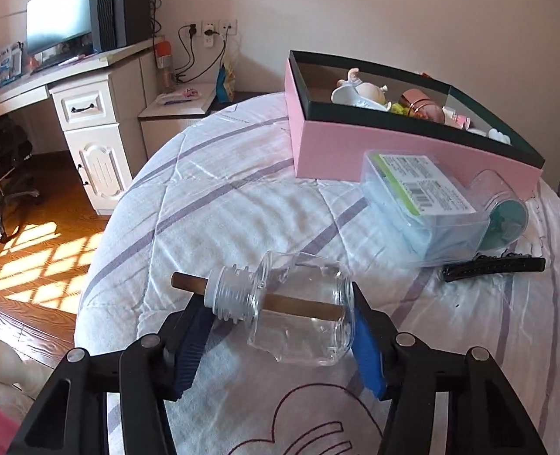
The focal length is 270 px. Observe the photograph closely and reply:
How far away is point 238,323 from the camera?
11.1cm

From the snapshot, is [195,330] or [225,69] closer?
[195,330]

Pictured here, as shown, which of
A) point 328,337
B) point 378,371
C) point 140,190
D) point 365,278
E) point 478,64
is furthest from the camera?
point 478,64

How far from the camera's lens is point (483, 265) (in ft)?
0.435

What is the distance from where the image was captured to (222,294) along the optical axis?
0.316 ft

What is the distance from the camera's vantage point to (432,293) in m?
0.128

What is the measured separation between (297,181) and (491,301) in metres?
0.158

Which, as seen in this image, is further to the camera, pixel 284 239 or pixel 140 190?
pixel 140 190

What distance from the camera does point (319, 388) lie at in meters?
0.093

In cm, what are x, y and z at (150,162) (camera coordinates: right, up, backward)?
(-10.9, 5.4, -20.2)

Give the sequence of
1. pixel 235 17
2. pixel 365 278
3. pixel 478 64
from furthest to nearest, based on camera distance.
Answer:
pixel 478 64
pixel 235 17
pixel 365 278

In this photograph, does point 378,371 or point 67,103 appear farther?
point 67,103

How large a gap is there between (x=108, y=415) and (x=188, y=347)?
5.6 cm

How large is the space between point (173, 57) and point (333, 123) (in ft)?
4.304

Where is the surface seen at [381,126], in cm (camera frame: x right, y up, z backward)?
(7.1, 7.0, -16.9)

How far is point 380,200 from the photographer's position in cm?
15.9

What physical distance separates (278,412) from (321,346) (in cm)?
3.1

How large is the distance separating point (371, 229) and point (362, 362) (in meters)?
0.095

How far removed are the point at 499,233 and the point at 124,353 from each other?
220 mm

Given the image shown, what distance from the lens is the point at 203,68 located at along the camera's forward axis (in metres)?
1.131

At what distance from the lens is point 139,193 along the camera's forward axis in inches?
6.62

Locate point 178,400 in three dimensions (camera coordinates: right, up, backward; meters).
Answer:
(-0.039, -0.068, -0.084)

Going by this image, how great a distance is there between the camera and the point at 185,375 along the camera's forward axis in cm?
7.2
